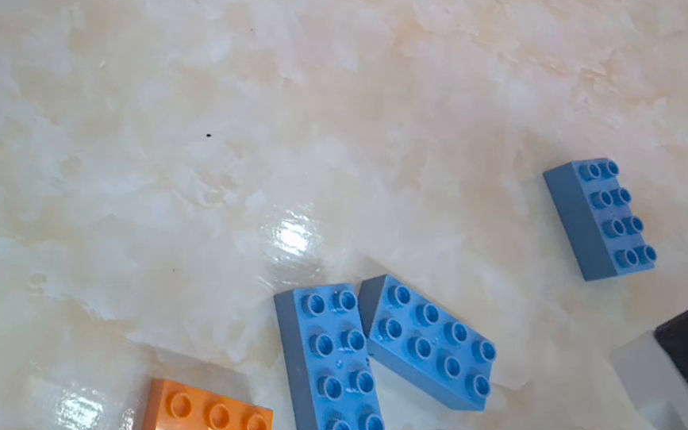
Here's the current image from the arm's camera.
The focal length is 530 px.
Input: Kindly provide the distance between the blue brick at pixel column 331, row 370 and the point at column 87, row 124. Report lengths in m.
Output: 0.152
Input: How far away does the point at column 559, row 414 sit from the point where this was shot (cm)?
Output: 33.6
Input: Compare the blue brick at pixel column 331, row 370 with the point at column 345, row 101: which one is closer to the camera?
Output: blue brick at pixel column 331, row 370
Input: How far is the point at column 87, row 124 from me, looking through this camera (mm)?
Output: 229
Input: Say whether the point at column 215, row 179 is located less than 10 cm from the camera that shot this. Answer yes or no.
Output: no
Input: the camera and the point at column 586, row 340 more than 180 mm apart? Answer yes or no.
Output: yes
